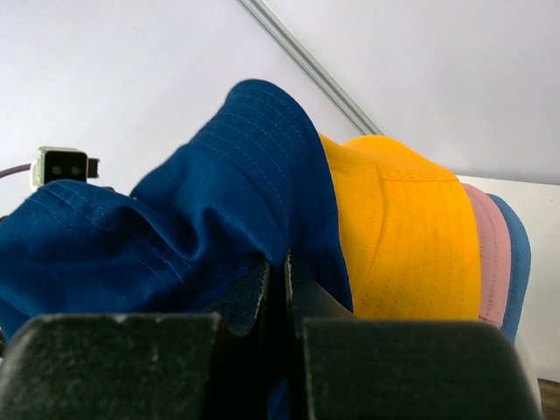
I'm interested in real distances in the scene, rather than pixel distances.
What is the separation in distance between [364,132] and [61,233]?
0.830m

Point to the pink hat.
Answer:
(490, 253)

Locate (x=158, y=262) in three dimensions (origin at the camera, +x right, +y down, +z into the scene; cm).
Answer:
(-4.7, 1.9, 12.7)

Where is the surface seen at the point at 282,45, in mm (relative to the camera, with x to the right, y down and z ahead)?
(-4, -379, 777)

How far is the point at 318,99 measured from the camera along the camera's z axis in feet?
2.750

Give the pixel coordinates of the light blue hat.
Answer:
(518,253)

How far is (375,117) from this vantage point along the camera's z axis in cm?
82.9

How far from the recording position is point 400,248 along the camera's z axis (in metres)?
0.163

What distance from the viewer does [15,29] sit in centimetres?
61.8

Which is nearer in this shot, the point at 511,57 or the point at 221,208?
the point at 221,208

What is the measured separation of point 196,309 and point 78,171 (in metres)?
0.334

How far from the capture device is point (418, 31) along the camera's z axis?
50.9 cm

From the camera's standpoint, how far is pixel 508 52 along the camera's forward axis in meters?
0.436

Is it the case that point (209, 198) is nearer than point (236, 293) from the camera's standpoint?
No

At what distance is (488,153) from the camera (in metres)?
0.637

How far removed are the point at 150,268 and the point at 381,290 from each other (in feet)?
0.328

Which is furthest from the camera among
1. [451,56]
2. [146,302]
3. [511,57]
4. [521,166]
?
[521,166]

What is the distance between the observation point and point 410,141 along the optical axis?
803mm

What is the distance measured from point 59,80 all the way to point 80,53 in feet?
0.211
